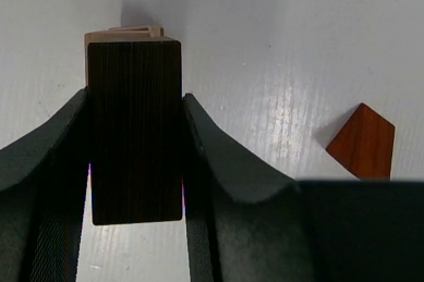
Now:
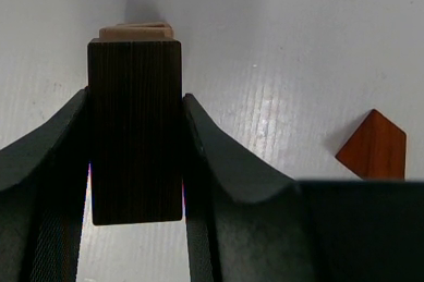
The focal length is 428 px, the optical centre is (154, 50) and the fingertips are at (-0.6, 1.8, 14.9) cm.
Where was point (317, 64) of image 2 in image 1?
[305, 61]
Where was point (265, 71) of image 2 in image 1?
[255, 68]
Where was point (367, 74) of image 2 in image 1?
[355, 69]
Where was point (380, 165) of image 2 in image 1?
[366, 156]
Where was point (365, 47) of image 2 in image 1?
[352, 43]
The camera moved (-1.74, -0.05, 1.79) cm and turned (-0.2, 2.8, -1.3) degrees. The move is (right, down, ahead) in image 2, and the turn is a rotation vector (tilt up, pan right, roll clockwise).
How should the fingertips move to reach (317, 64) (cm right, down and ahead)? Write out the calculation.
Same point in image 1: (305, 61)
Lens distortion: small
Corrected for the turn = (305, 61) rotated by (0.2, -2.8, 1.3) degrees = (282, 62)
Disparity in x = 282 - 317 = -35 px
Pixels from centre = 282 - 154 = 128 px
Depth = (focal length × move right - pixels from centre × move ahead) / disparity = (428 × (-1.74) - 128 × 1.79) / (-35) = (-744.72 - 229.12) / (-35) = -973.84 / (-35) = 27.8 cm
Right of the camera = (x - centre x) × depth / focal length = (317 - 154) × 27.8 / 428 = 10.6 cm
Down from the camera = (y - centre y) × depth / focal length = (64 - 50) × 27.8 / 428 = 0.9 cm
From the fingertips = (right, down, depth) - fingertips = (10.6, 0.9, 27.8) - (-0.6, 1.8, 14.9) = (11.2, -0.9, 12.9) cm
Between the fingers? no
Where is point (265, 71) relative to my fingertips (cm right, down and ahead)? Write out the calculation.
Same point in image 1: (255, 68)
Lens distortion: small
Corrected for the turn = (255, 68) rotated by (0.2, -2.8, 1.3) degrees = (233, 68)
Disparity in x = 233 - 265 = -32 px
Pixels from centre = 233 - 154 = 79 px
Depth = (focal length × move right - pixels from centre × move ahead) / disparity = (428 × (-1.74) - 79 × 1.79) / (-32) = (-744.72 - 141.41) / (-32) = -886.13 / (-32) = 27.7 cm
Right of the camera = (x - centre x) × depth / focal length = (265 - 154) × 27.7 / 428 = 7.2 cm
Down from the camera = (y - centre y) × depth / focal length = (71 - 50) × 27.7 / 428 = 1.4 cm
From the fingertips = (right, down, depth) - fingertips = (7.2, 1.4, 27.7) - (-0.6, 1.8, 14.9) = (7.8, -0.4, 12.8) cm
Between the fingers? no
